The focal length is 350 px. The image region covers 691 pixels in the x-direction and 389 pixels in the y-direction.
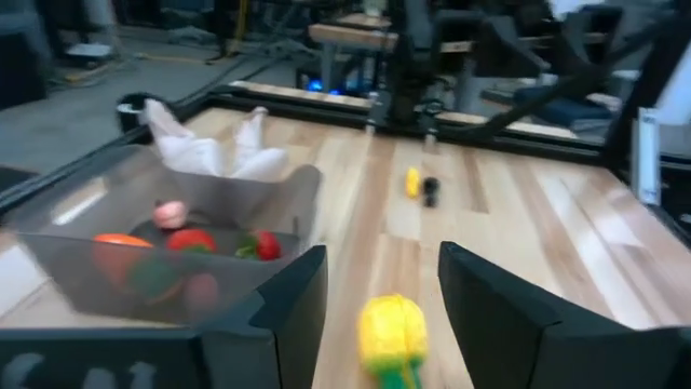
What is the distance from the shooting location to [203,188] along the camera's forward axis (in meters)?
0.35

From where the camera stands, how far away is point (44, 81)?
9.095 feet

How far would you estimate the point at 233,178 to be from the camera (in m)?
0.34

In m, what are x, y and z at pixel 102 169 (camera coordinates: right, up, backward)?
(-0.217, 0.025, -0.305)

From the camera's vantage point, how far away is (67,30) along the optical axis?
354.7 cm

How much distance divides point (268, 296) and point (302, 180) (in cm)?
26.0

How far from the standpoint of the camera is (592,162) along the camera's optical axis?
59.8 centimetres

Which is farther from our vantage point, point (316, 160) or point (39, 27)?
point (39, 27)

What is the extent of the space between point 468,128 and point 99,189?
1.773ft

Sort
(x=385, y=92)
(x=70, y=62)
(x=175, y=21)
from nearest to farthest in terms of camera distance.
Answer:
(x=385, y=92)
(x=70, y=62)
(x=175, y=21)

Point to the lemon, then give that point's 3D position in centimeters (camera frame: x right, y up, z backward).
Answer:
(391, 329), at (2.8, -8.7, -23.1)

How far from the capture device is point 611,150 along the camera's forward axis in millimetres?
584

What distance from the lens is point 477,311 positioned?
0.08 metres

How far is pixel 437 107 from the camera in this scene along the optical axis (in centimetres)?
65.0

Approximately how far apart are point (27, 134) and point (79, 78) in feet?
3.61

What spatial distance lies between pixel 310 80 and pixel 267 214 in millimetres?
2233

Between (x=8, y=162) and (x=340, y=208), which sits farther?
(x=8, y=162)

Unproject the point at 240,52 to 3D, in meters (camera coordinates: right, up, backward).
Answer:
(-1.430, 1.911, -4.573)
